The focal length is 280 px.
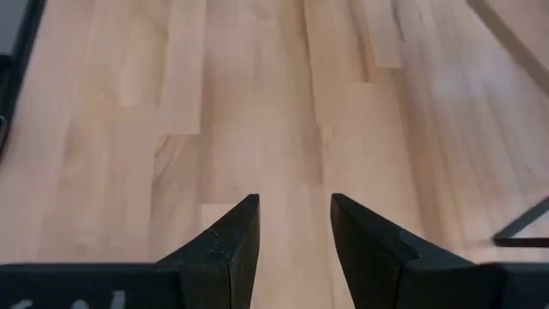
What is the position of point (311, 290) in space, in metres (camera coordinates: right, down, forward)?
(0.039, 0.133, 0.276)

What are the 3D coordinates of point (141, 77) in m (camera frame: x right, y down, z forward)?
(-0.156, -0.094, 0.328)

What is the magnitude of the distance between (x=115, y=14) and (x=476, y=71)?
0.508 m

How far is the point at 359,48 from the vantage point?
1.277ft

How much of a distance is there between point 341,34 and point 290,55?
0.288 feet

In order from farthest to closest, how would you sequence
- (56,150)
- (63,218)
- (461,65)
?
(461,65) → (56,150) → (63,218)

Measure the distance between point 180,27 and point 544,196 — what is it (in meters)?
0.515

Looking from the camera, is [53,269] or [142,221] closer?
[53,269]

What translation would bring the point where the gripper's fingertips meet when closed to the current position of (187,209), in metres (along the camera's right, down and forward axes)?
(-0.098, 0.036, 0.176)

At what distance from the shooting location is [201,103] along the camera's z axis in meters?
0.327

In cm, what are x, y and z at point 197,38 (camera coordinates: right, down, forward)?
(-9.7, -15.3, 35.7)

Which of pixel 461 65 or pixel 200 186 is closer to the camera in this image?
pixel 200 186

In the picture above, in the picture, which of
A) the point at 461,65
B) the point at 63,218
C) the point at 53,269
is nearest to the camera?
the point at 53,269

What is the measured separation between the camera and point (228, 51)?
1.173 feet

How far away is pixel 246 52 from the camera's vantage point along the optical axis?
36.0 cm

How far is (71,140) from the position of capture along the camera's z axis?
0.958ft

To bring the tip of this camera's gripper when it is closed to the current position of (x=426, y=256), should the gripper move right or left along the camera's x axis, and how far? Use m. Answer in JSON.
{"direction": "right", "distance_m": 0.023}

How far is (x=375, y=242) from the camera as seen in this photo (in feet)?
0.232

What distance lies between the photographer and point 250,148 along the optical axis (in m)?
0.317

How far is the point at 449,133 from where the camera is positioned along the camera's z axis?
0.363 meters

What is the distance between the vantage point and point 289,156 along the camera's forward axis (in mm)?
321

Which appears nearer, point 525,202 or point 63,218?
point 63,218

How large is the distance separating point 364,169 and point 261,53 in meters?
0.197

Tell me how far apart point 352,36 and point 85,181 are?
380 mm

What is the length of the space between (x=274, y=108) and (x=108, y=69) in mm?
201

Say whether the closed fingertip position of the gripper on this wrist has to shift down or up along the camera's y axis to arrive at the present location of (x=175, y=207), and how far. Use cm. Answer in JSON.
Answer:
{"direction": "down", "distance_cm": 3.3}

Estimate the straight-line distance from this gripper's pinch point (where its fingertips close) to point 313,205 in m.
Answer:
0.202
